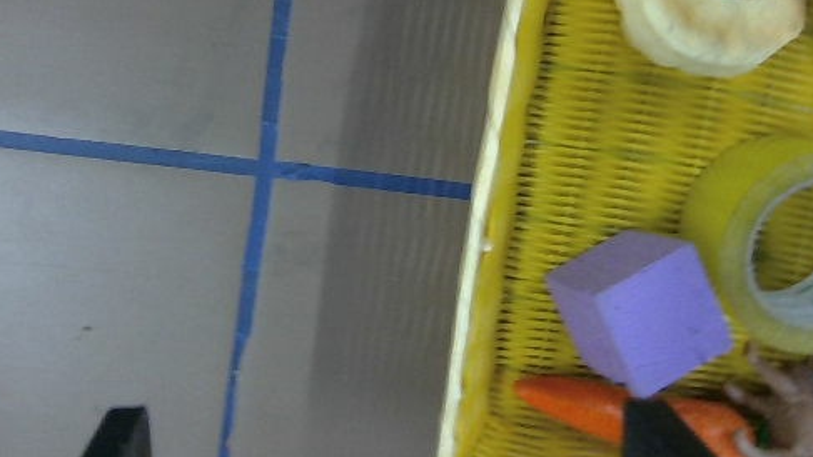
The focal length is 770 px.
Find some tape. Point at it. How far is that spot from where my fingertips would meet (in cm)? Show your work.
Where the fingertips would meet: at (382, 424), depth ≈ 16.0 cm
Tape: at (808, 316), depth ≈ 42.2 cm
Forward = object depth - fingertip depth = 42.2 - 16.0 = 26.2 cm
Right of the fingertips ≈ 25.2 cm
Down from the fingertips ≈ 4.0 cm
Distance = sqrt(forward^2 + right^2 + down^2) = sqrt(26.2^2 + 25.2^2 + 4.0^2) = 36.6 cm
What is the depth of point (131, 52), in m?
0.44
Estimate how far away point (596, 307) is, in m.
0.39
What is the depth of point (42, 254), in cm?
45.7
